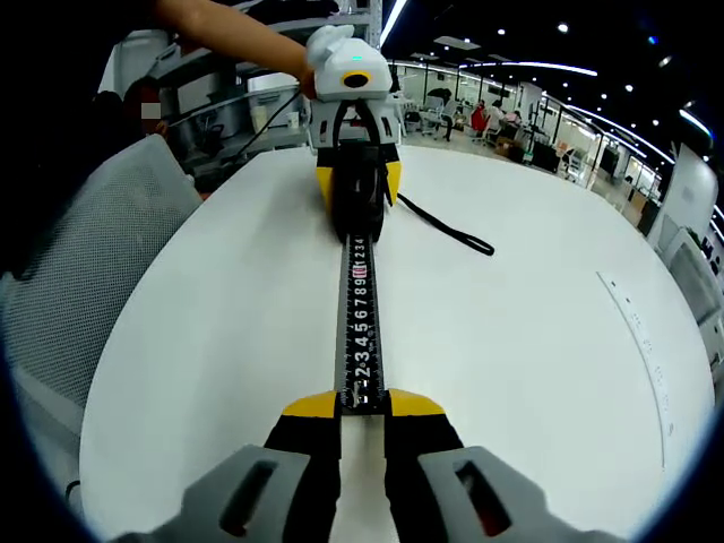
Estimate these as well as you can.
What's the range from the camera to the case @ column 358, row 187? Approx. 7.5 in
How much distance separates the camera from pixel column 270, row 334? Approx. 6.1 in
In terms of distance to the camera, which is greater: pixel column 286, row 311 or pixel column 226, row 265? Pixel column 226, row 265
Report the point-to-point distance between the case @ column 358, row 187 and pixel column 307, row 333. Approx. 4.9 in
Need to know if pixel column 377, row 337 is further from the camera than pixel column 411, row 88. No
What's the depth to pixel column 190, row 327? Approx. 6.0 in
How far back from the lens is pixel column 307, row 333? Approx. 6.2 in
